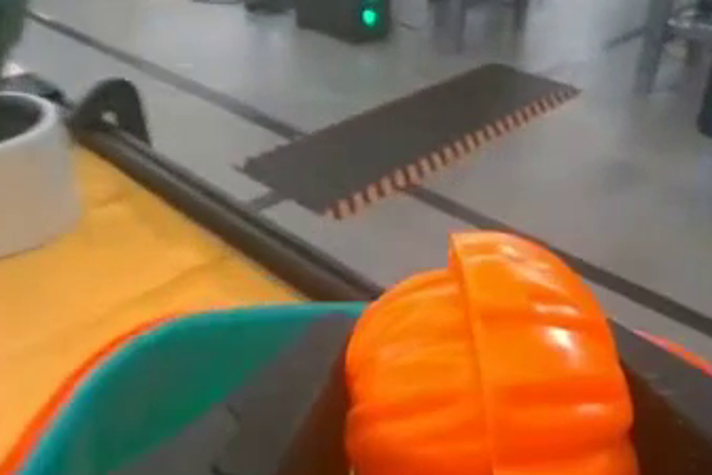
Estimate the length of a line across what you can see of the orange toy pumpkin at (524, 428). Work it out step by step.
Actual size ≈ 3.3 cm
Endpoints: (346, 428), (628, 428)
Size in the image = 628 − 346 = 282 px
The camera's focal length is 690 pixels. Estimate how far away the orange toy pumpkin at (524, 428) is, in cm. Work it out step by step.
Distance = focal length × actual size ÷ size in the image = 690 × 3.3 ÷ 282 = 8.1 cm
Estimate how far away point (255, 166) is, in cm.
229.3
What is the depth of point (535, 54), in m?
3.351
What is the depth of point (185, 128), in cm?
250.9
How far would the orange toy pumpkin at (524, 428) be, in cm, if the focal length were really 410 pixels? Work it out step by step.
Distance = focal length × actual size ÷ size in the image = 410 × 3.3 ÷ 282 = 4.8 cm
